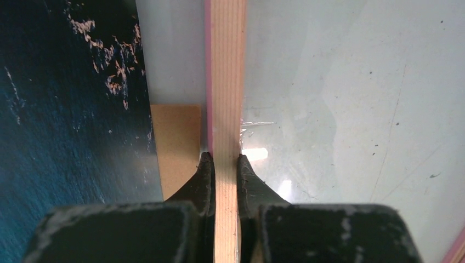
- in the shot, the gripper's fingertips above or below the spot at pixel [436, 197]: above
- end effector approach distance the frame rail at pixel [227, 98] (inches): 0.5
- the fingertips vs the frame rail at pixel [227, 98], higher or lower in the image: lower
